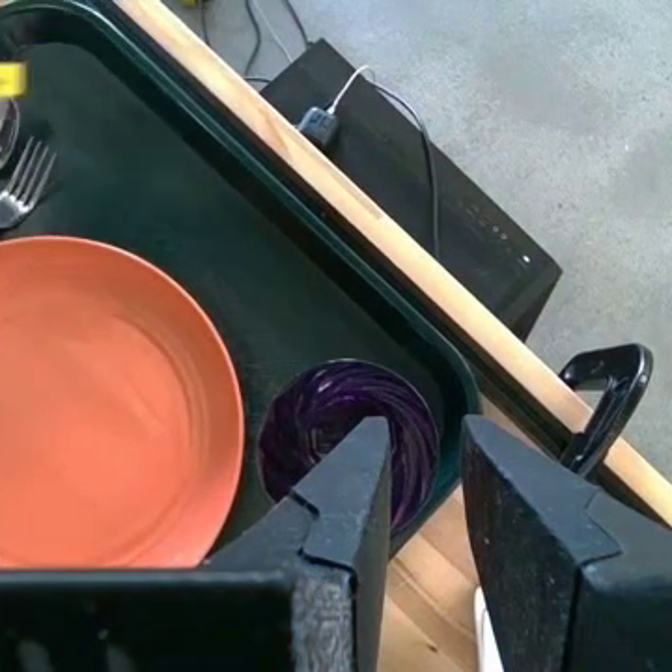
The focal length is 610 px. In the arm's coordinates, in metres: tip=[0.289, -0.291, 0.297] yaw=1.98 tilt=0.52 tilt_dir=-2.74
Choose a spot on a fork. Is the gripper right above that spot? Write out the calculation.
Fork: pixel (19, 196)
Going straight down, the gripper lands at: (390, 434)
Offset right in the image ≈ -0.257 m
Offset up in the image ≈ 0.162 m
Image right, in the arm's axes = (cos(yaw), sin(yaw)) = (cos(1.98), sin(1.98)) = (-0.398, 0.917)
Image up, in the arm's axes = (-sin(yaw), cos(yaw)) = (-0.917, -0.398)
Move = offset right × image right + offset up × image up = -0.257 × (-0.398, 0.917) + 0.162 × (-0.917, -0.398) = (-0.046, -0.300) m
Goal = tip + move = (0.289, -0.291) + (-0.046, -0.300) = (0.243, -0.591) m
Length of the move = √((-0.046)² + (-0.300)²) = 0.304 m
Lined up (within 0.02 m)? 0.304 ≥ 0.02, so no
